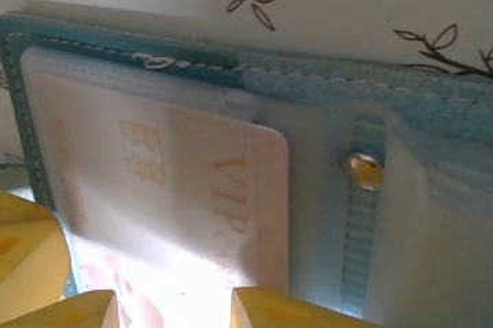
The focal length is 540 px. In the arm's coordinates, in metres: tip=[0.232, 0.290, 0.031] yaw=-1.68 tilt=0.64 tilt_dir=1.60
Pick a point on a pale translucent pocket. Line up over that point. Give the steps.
Pale translucent pocket: at (486, 269)
Spot straight below the gripper: (210, 271)
Error right in the picture ≈ 0.041 m
Error up in the picture ≈ 0.024 m
Picture right, in the arm's axes = (cos(yaw), sin(yaw)) = (cos(-1.68), sin(-1.68)) = (-0.109, -0.994)
Picture up, in the arm's axes = (-sin(yaw), cos(yaw)) = (0.994, -0.109)
Move = error right * picture right + error up * picture up = 0.041 * (-0.109, -0.994) + 0.024 * (0.994, -0.109) = (0.019, -0.043) m
New position = tip + move = (0.232, 0.290) + (0.019, -0.043) = (0.251, 0.247) m
Length of the move = sqrt(0.019^2 + (-0.043)^2) = 0.047 m
Lined up before moving (within 0.02 m)? 0.047 >= 0.02, so no
